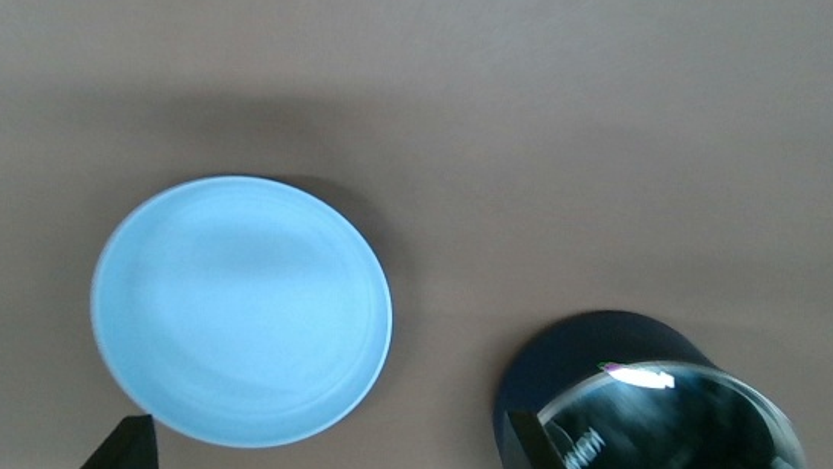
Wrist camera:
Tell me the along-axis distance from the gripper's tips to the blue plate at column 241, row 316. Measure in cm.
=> about 25.1 centimetres
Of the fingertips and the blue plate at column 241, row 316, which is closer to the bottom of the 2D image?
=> the fingertips
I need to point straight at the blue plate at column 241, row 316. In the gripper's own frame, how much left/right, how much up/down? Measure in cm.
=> left by 7.8 centimetres and down by 4.6 centimetres
